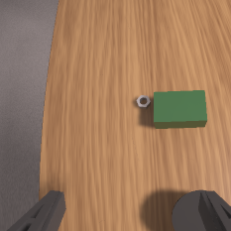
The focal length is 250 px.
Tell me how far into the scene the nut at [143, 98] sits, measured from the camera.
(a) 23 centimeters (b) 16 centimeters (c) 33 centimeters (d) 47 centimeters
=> c
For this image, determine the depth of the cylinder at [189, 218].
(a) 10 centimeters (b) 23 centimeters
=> b
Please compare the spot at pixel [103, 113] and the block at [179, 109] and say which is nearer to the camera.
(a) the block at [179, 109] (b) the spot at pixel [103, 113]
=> a
